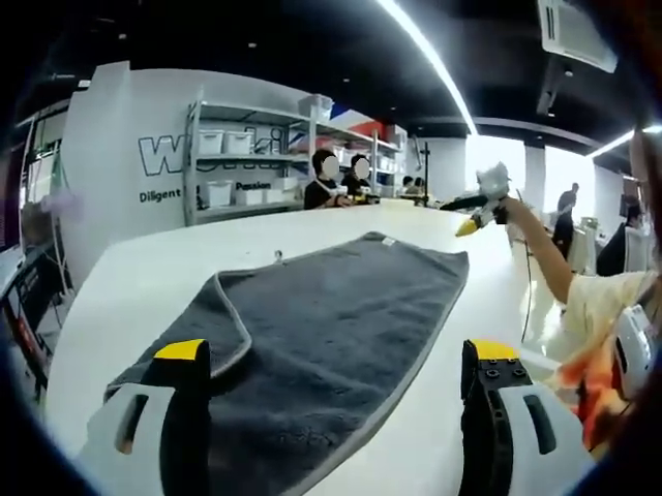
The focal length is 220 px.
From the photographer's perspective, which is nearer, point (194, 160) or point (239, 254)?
point (239, 254)

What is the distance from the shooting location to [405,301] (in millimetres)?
318

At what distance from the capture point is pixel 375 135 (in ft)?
11.448

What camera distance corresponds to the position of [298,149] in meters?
3.110

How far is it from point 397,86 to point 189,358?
4.267 meters

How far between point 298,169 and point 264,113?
1200mm

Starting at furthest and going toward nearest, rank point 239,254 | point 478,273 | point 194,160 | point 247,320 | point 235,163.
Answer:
point 235,163
point 194,160
point 239,254
point 478,273
point 247,320

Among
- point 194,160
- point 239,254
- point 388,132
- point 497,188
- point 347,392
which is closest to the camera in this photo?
point 347,392

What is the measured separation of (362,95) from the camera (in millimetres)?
3377

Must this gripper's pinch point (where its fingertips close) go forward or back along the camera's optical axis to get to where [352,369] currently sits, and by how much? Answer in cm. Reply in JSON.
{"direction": "forward", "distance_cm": 6.4}

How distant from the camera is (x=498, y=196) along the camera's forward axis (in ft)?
1.196

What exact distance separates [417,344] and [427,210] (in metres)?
1.711

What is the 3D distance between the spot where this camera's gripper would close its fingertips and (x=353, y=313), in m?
0.167

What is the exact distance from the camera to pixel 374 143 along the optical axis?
136.39 inches

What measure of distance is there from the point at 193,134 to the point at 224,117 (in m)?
0.755

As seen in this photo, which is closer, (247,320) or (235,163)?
(247,320)

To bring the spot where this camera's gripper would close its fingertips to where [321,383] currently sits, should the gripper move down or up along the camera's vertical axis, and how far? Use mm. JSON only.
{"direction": "down", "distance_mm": 69}

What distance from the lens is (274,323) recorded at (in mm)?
253

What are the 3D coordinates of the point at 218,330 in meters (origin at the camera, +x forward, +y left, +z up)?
(0.224, 0.138, -0.098)

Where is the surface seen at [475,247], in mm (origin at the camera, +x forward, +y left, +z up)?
(640, -480, 3)

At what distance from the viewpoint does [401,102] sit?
364.8 cm

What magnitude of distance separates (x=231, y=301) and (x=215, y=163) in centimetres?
263.8

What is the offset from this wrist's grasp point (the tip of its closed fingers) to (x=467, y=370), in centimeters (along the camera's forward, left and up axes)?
(-4.3, -6.8, -1.0)

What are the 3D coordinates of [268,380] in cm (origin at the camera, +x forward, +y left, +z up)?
(16.5, 5.9, -11.9)

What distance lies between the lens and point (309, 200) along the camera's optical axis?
1787 mm

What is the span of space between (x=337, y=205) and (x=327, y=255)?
1.139 meters

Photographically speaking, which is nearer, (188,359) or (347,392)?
(188,359)
